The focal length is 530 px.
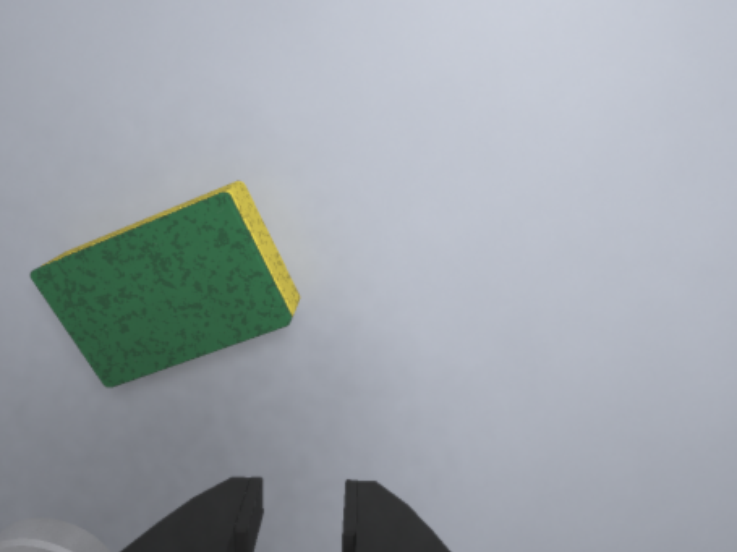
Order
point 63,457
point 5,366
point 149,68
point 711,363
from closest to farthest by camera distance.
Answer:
point 149,68
point 711,363
point 5,366
point 63,457

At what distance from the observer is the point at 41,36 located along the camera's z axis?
0.821 ft

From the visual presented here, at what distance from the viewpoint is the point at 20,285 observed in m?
0.301

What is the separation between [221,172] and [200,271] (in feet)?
0.171

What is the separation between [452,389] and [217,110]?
0.198 metres

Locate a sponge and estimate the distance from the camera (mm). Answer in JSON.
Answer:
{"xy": [170, 287], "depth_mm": 262}

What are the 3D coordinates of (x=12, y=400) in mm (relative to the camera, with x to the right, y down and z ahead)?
(-219, 77, 332)

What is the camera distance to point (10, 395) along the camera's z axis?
330mm

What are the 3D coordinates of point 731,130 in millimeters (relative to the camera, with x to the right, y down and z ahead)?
(171, -69, 249)

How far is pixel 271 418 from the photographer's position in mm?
326

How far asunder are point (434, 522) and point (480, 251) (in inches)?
7.45

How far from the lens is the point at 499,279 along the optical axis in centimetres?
28.4

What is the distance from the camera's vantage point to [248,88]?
0.254 m

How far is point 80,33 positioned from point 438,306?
0.220 meters

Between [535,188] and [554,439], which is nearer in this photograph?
[535,188]

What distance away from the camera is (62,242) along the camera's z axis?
0.950 feet

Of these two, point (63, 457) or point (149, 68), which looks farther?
point (63, 457)

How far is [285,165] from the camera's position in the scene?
26.7cm
